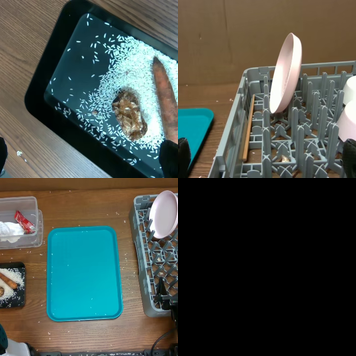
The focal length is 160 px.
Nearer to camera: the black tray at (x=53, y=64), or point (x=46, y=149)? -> Looks like the black tray at (x=53, y=64).
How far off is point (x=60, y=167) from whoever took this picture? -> Approximately 31.0 cm.
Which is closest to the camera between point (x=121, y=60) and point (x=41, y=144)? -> point (x=121, y=60)
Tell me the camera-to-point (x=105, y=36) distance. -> 23.1 cm from the camera.
